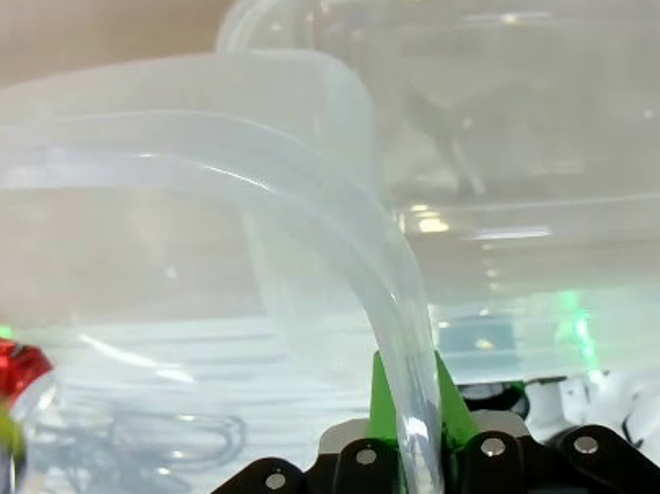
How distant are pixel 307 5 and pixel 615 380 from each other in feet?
1.312

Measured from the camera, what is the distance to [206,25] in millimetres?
307

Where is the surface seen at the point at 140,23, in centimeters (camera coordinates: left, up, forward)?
(10.9, 12.5, 30.8)

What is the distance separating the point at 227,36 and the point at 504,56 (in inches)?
5.97

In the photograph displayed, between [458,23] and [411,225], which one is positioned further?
[411,225]

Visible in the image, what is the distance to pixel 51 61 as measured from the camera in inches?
12.67

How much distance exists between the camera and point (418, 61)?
30.8 cm

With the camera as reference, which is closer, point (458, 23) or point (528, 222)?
point (458, 23)

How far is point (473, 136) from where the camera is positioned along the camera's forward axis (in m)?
0.329

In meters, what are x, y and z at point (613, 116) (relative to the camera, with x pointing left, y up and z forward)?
(-0.164, 0.077, 0.312)

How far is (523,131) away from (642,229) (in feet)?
0.367

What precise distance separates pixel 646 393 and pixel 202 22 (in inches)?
16.96

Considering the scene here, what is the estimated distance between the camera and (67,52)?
1.045 feet

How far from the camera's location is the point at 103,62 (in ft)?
1.052

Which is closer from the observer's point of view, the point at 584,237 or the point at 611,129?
the point at 611,129

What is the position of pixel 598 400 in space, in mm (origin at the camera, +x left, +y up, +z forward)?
(-241, -140, 485)

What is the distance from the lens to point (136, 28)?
0.309 m

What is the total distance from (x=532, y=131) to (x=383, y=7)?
111 millimetres

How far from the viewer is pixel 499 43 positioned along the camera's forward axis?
0.298m

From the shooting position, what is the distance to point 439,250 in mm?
372
